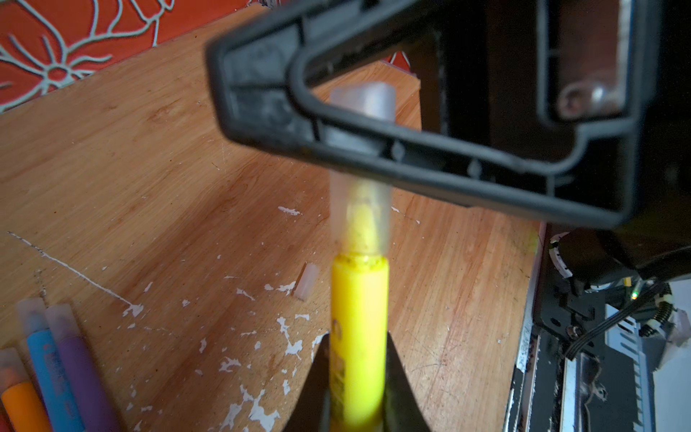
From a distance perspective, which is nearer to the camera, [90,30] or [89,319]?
[89,319]

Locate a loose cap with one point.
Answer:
(306,281)

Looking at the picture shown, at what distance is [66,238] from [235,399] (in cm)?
25.0

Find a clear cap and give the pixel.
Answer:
(364, 100)

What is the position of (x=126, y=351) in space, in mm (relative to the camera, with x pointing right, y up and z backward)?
(-203, -121, -219)

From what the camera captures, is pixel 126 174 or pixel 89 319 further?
pixel 126 174

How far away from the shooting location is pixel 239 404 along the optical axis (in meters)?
0.209

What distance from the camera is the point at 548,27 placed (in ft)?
0.162

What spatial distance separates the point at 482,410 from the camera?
0.224 meters

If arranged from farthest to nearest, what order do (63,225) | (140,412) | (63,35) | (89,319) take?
(63,35)
(63,225)
(89,319)
(140,412)

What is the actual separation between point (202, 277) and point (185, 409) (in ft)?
0.348

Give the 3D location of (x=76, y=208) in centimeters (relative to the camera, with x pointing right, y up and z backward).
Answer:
(-31.8, -0.2, -28.0)

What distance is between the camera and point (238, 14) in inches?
21.72

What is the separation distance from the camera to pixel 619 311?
0.918 feet

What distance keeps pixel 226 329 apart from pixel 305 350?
80mm

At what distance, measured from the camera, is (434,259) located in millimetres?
296

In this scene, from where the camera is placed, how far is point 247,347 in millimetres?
230

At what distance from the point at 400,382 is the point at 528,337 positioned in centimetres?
27.2

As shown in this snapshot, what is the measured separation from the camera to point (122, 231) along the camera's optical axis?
0.273 m
